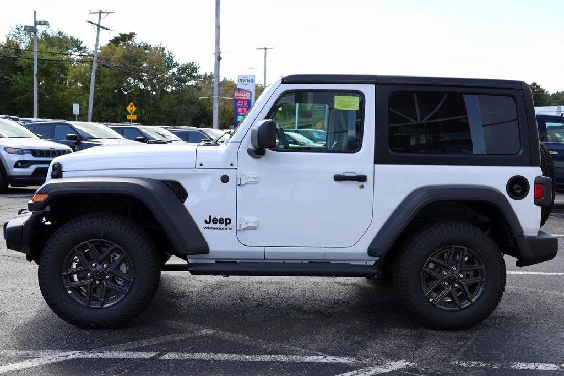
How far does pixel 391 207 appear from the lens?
447 cm

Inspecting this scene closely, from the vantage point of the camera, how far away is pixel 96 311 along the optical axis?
173 inches

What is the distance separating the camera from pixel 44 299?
16.1ft

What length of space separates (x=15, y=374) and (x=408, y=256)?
9.13 feet

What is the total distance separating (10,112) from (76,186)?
59.3 meters

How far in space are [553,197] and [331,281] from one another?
7.81 ft

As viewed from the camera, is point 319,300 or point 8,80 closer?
point 319,300

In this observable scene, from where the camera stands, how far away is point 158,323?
469 centimetres

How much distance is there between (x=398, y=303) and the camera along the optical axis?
536 cm

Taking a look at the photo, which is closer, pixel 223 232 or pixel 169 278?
pixel 223 232

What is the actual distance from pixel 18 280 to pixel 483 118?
4.59 m

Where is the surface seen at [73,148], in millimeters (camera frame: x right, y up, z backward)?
(-5359, 1019, -15281)

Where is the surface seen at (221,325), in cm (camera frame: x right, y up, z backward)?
(-47, -108, -467)

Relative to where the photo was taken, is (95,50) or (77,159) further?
(95,50)

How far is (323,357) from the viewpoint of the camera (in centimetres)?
398

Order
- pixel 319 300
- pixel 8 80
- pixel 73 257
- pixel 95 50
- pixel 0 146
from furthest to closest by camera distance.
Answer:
pixel 8 80 → pixel 95 50 → pixel 0 146 → pixel 319 300 → pixel 73 257

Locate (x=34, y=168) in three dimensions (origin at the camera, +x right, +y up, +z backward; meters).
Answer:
(-5.36, 0.43, -12.90)

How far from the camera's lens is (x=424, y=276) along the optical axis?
4539 millimetres

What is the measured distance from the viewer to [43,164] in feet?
42.8

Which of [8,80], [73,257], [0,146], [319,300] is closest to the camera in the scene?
[73,257]

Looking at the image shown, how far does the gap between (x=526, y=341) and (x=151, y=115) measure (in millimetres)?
71689

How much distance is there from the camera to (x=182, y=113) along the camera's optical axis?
7812cm

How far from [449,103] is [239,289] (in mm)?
2653
